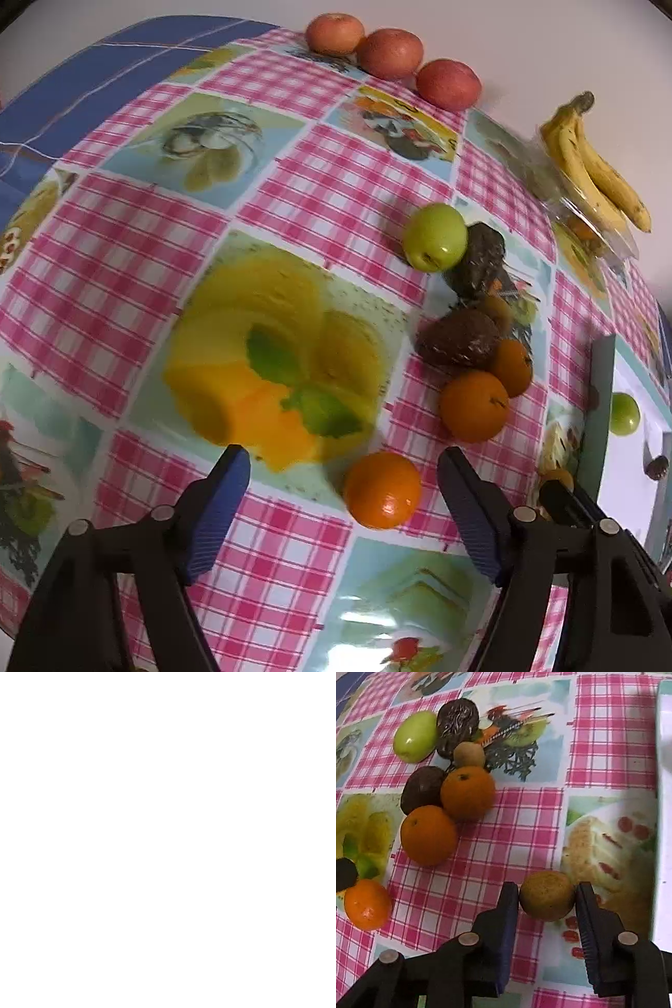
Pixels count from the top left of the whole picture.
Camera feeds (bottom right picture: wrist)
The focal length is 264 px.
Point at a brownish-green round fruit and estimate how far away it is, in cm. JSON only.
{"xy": [545, 896], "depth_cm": 11.3}
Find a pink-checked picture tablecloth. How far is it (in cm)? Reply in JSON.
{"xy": [536, 802], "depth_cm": 17.2}
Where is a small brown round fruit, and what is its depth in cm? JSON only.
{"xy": [468, 755], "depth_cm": 18.2}
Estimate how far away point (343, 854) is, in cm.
19.2
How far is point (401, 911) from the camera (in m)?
0.156
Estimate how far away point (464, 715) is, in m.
0.196
